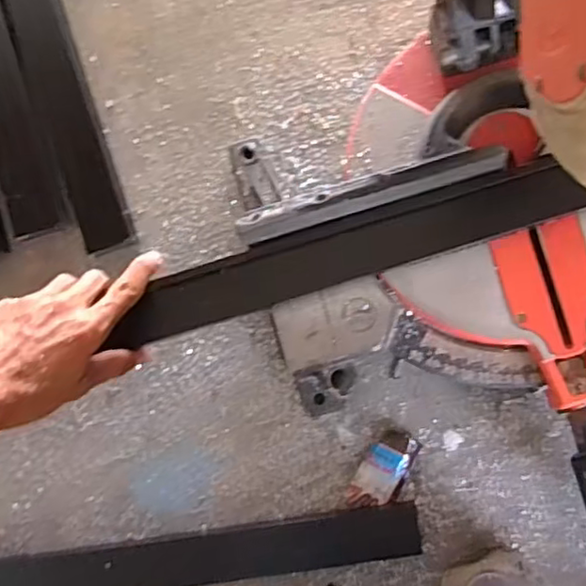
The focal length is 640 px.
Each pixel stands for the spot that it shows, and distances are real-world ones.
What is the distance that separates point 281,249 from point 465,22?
0.210m

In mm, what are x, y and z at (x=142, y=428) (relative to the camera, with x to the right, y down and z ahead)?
(-132, 125, 597)

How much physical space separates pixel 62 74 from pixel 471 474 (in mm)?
521

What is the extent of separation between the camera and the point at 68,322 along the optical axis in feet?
1.499

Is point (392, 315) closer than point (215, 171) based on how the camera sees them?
Yes

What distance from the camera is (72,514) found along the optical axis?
1.973 ft

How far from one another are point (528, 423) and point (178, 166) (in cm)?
39.8

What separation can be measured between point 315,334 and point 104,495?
0.837 ft

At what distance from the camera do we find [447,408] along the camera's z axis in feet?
1.830

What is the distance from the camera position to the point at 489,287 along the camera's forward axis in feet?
1.625

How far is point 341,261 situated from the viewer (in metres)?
0.527

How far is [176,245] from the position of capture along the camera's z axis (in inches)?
24.23

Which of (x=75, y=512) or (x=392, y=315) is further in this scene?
(x=75, y=512)

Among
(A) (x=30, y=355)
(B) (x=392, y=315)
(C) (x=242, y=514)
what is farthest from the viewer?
(C) (x=242, y=514)

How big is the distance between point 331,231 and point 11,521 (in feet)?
1.284

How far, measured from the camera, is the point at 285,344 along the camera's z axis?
20.26 inches

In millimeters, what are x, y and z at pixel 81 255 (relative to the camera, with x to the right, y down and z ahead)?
(-187, -31, 619)

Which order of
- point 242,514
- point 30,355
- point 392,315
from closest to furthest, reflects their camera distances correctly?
1. point 30,355
2. point 392,315
3. point 242,514

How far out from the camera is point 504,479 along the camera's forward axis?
0.541 m

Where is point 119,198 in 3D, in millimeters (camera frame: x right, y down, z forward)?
(-153, -83, 625)

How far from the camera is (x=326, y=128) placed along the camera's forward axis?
0.609 m

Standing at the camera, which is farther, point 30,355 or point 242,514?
point 242,514

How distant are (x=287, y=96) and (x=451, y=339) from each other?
27.6 cm
